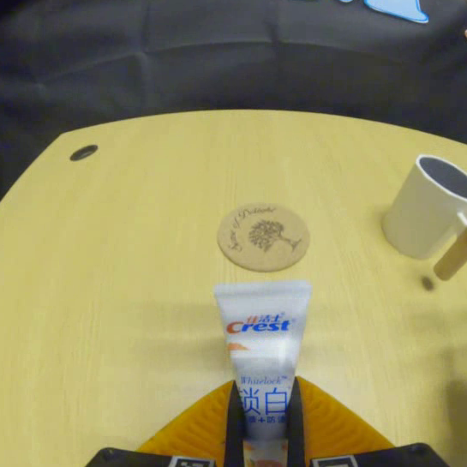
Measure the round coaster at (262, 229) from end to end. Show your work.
True span ≈ 9.6 cm
Edge pixels: (218, 237), (308, 237)
Apparent span = 308 − 218 = 90 px
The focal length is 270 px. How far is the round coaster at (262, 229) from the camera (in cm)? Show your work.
Depth = focal length × true span / apparent span = 270 × 9.6 / 90 = 28.8 cm
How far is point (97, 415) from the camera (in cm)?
16.0
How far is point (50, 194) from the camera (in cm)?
33.1
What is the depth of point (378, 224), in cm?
30.6
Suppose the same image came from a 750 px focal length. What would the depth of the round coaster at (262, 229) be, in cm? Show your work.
Depth = focal length × true span / apparent span = 750 × 9.6 / 90 = 80.0 cm
